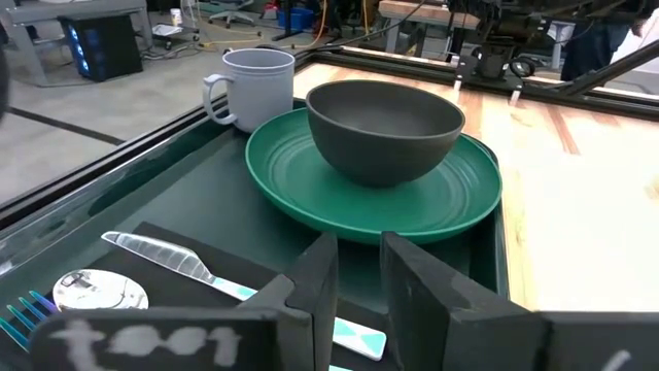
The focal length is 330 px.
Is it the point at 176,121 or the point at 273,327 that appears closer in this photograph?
the point at 273,327

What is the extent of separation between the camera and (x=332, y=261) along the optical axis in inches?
3.32

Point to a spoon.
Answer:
(98,291)

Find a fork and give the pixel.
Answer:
(27, 324)

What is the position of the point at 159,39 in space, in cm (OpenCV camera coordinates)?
(-202.8, -174.6, 388.0)

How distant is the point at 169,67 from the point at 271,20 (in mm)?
2099

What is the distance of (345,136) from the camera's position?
0.905 ft

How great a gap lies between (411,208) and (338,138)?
0.344 feet

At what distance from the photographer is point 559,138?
0.503 metres

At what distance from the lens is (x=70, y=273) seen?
221 mm

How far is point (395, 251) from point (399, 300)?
0.040 ft

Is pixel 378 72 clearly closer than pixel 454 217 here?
No

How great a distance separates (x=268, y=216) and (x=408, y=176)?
0.441 ft

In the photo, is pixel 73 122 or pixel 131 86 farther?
pixel 131 86

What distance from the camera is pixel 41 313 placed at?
198mm

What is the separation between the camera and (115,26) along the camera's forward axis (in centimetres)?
290.2

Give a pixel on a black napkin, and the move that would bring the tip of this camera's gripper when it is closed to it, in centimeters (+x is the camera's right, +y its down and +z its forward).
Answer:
(239, 262), offset (-8.1, 3.8, 14.8)

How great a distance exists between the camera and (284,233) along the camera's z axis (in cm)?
29.3

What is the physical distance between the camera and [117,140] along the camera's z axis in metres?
2.110

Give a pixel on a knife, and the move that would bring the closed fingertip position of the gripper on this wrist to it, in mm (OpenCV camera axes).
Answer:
(165, 256), offset (-137, 32, 142)

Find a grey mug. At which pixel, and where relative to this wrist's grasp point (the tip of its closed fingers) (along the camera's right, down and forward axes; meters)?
(255, 88), offset (-0.101, -0.139, 0.290)

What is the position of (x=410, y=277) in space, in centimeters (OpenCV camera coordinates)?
(1.8, 2.0, 7.6)

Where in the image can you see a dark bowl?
(381, 130)
